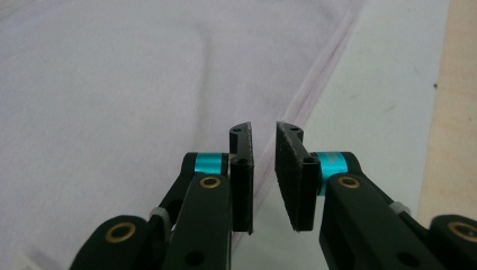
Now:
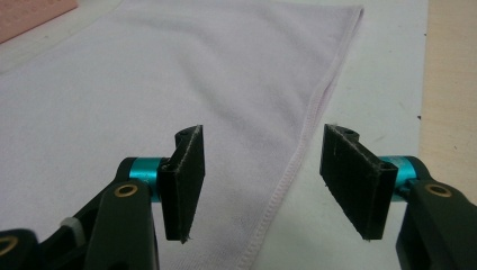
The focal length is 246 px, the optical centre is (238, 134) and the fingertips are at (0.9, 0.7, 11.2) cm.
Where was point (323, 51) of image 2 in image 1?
[336, 5]
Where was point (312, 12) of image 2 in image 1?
out of view
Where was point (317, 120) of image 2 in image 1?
[321, 87]
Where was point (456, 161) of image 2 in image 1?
[468, 134]
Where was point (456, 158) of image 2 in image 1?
[469, 130]
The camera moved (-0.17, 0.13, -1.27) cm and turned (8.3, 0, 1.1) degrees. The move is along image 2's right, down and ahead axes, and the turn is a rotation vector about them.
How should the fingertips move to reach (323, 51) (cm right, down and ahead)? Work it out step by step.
Same point in image 1: (336, 5)
Lens distortion: small
With the camera's turn undone = (336, 5) rotated by (-8.3, 0, -1.1) degrees = (328, 46)
Disparity in x = 328 - 323 = 5 px, too small to triangulate
Estimated depth ≈ 24.6 cm
Right of the camera = (x - centre x) · depth / focal length = (323 - 238) · 24.6 / 246 = 8.5 cm
Down from the camera = (y - centre y) · depth / focal length = (51 - 134) · 24.6 / 246 = -8.3 cm
Offset = (right, down, depth) - fingertips = (8.5, -8.3, 24.6) - (0.9, 0.7, 11.2) = (7.6, -9.0, 13.4) cm
Would closing now pinch that exact spot? no
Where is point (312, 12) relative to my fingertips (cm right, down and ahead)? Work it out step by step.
Same point in image 1: out of view, so can't triangulate
Estimated depth ≈ 30.8 cm
Right of the camera ≈ 9.4 cm
Down from the camera ≈ -15.4 cm
Offset = (right, down, depth) - fingertips = (9.4, -15.4, 30.8) - (0.9, 0.7, 11.2) = (8.5, -16.1, 19.6) cm
Would closing now pinch that exact spot? no
